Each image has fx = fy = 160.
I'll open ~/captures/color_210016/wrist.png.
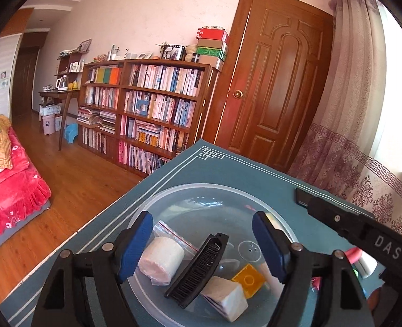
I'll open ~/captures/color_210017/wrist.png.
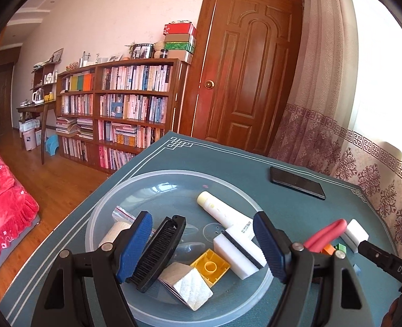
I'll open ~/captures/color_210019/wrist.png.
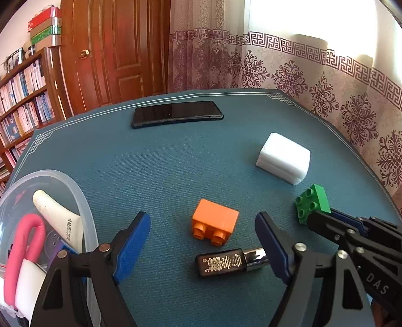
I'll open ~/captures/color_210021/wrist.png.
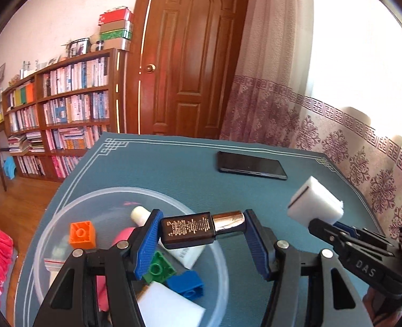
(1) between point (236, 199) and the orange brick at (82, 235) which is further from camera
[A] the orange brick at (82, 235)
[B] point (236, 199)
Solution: B
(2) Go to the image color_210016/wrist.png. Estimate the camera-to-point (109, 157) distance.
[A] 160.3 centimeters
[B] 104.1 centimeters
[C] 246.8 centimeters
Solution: A
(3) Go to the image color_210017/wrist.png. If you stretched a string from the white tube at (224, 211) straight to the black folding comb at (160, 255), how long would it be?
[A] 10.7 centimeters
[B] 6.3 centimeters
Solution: A
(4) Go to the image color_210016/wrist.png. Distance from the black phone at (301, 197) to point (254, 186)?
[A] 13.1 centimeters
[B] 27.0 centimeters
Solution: A
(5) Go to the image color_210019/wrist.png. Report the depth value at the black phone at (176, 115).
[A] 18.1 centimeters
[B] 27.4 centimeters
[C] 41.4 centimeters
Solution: B
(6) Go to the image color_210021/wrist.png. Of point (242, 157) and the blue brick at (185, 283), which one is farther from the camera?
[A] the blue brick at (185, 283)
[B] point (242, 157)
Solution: B
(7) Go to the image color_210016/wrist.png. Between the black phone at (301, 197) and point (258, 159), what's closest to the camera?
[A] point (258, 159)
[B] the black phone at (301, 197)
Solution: B
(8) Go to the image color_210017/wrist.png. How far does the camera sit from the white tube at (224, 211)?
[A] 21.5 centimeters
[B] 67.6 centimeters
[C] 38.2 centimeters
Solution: A
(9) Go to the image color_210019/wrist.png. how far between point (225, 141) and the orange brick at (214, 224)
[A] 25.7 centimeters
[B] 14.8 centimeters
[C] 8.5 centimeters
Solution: B
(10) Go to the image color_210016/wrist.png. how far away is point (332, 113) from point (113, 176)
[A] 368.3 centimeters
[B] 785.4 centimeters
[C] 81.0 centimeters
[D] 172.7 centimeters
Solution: D
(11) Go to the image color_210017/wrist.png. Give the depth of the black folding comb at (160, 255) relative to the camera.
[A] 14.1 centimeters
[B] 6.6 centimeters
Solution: A
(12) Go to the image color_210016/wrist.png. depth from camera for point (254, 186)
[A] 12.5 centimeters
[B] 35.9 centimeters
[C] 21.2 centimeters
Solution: B
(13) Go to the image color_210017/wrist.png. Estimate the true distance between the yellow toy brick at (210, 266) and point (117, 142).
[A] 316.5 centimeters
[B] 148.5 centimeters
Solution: B
